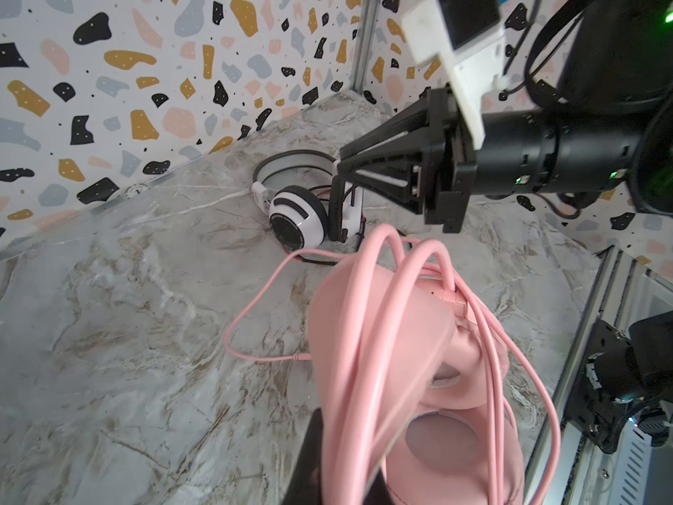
- distance the spot at column 511, row 275 to the white-and-black headphones at column 297, row 215 (centimetres): 41.1
- the spot at column 565, row 234/the white-and-black headphones at column 297, row 215 farther from lens: spot at column 565, row 234
- 3D distance between the spot at column 340, row 41 and the spot at column 610, row 142 (centimetres): 68.3
- d(the spot at column 81, row 461, the spot at column 483, row 319) (centimetres): 42.9
- Distance (the spot at column 332, row 225, the spot at column 565, row 234) (centimetres): 58.0
- nearest to cam (the spot at column 332, row 225|the spot at column 511, row 275): spot at column 332, row 225
- depth to the spot at column 340, row 41 (centimetres): 70.7
- the spot at column 81, row 461 z-depth (centimetres): 30.4
